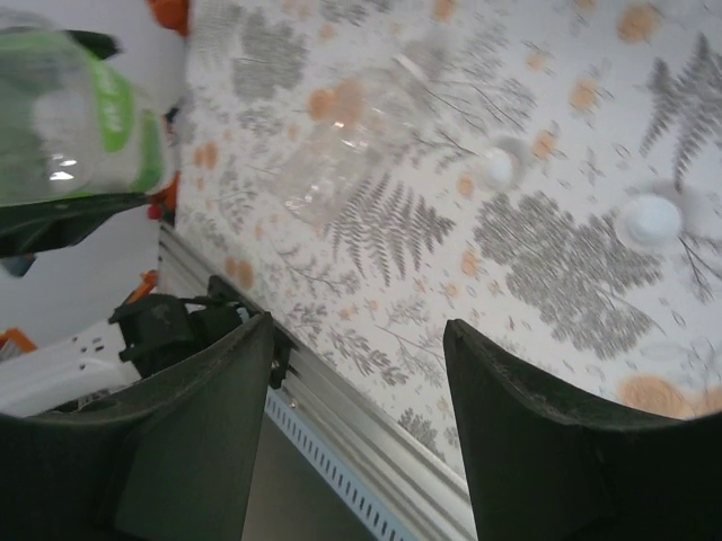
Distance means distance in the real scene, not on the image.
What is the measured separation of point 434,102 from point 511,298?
0.161m

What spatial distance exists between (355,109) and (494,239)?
0.599 feet

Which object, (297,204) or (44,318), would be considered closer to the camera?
(297,204)

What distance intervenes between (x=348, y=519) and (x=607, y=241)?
1.255 ft

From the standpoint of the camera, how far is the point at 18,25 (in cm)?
15.1

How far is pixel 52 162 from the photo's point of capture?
0.151 m

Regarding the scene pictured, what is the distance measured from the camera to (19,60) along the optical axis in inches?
5.79

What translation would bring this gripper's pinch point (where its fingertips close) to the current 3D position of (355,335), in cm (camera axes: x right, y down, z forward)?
(-0.5, 4.5, 28.2)

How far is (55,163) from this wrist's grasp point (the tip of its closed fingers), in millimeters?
118

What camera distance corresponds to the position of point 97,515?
0.186 ft

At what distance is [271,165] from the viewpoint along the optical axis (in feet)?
1.680

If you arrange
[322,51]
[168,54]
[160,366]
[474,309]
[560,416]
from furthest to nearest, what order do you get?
[168,54]
[160,366]
[322,51]
[474,309]
[560,416]

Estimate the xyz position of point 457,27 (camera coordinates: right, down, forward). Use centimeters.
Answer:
(6.9, -17.6, 32.2)

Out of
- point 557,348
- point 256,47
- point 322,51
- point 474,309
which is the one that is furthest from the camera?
point 256,47

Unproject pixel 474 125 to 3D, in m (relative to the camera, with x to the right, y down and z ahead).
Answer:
(0.080, -0.103, 0.319)

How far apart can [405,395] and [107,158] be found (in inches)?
12.00

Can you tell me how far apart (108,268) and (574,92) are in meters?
0.747

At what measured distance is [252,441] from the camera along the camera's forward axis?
12.0 centimetres

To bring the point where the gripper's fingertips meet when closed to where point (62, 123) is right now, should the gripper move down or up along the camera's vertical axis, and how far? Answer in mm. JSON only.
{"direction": "up", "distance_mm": 69}

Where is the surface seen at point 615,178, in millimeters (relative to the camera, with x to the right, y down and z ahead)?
(147, -52, 256)

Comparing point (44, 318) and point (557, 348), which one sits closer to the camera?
point (557, 348)

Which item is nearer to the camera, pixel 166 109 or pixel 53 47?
pixel 53 47

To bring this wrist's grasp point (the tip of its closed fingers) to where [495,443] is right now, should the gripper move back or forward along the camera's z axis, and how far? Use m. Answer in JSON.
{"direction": "back", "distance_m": 0.057}

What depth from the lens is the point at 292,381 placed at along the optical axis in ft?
1.702

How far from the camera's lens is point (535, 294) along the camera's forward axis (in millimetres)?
298

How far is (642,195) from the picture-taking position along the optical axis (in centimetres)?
24.7

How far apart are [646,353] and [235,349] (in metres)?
0.244
